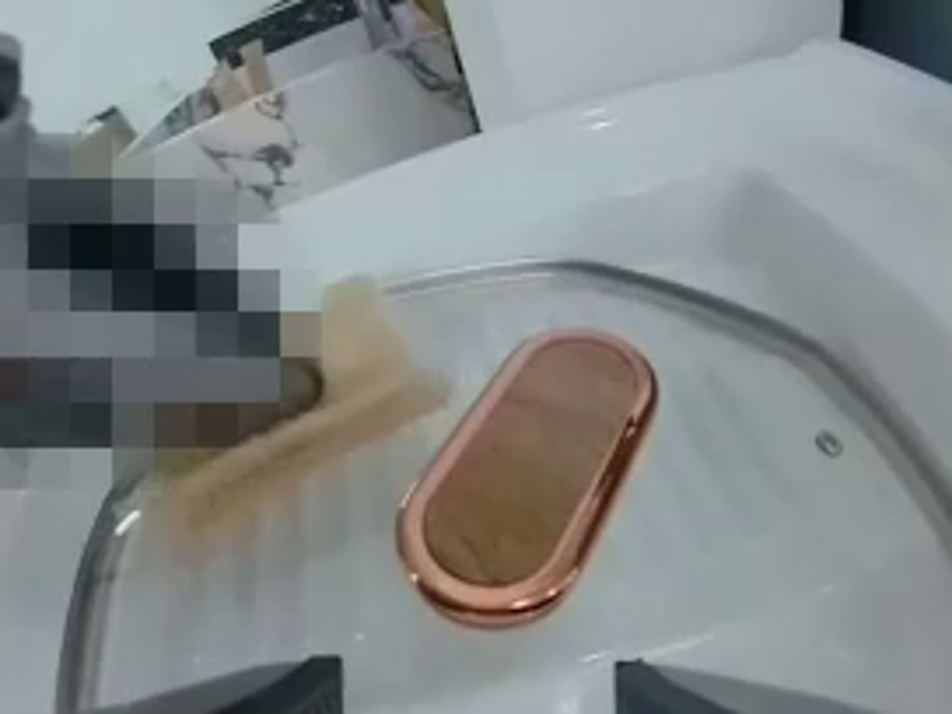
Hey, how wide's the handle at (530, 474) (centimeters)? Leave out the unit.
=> 3.5
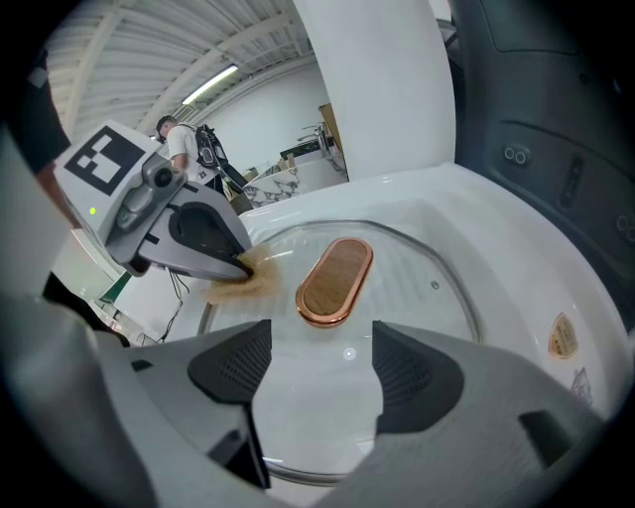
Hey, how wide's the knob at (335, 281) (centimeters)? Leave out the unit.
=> 3.5
